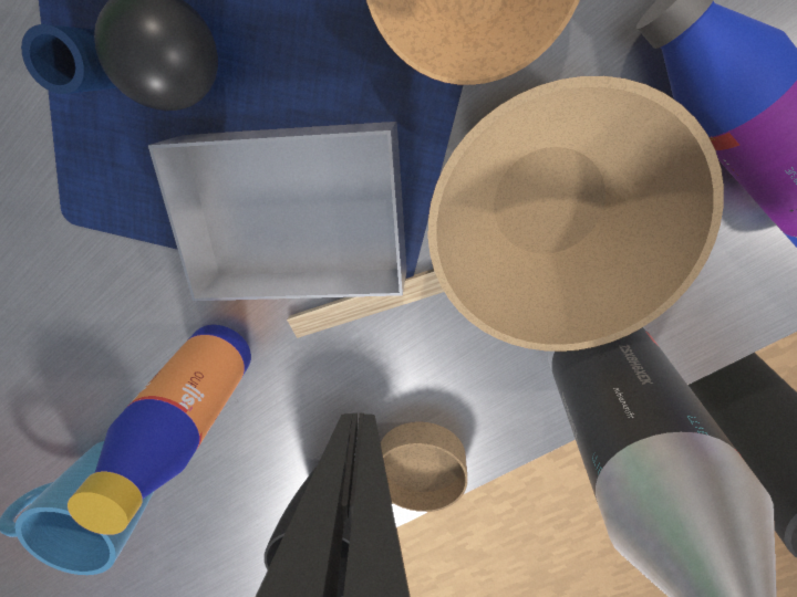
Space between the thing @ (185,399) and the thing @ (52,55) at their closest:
16.3 centimeters
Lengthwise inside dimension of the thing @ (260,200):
12.9 centimeters
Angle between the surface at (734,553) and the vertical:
28 degrees
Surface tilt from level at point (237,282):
90 degrees
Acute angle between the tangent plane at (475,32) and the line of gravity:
44 degrees
